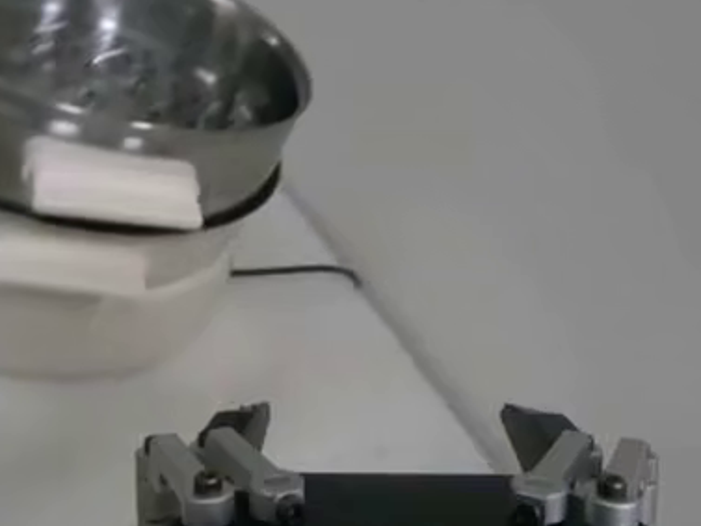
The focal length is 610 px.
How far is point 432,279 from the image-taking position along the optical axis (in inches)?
24.49

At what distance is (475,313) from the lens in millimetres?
579

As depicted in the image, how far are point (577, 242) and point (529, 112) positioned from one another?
11.9 cm

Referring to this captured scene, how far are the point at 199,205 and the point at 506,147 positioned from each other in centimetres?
29.0

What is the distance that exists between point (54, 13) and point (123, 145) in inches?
8.56

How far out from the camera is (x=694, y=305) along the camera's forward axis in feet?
1.376

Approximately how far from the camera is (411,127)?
0.627m

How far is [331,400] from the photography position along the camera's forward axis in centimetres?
50.9

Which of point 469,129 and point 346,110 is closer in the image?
point 469,129

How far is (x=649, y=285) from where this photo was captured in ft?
1.449

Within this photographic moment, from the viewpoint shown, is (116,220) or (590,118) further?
(590,118)

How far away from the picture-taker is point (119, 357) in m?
0.434

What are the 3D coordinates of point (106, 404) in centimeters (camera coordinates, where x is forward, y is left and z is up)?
(42.2, 16.9, -9.8)

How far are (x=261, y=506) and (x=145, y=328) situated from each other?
30.8 cm

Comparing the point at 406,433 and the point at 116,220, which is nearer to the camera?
the point at 116,220

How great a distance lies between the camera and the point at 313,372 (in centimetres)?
52.4

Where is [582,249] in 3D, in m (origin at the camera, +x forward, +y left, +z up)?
(0.481, -0.185, 0.010)

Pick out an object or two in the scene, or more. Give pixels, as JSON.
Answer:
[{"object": "steamer", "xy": [56, 88]}]
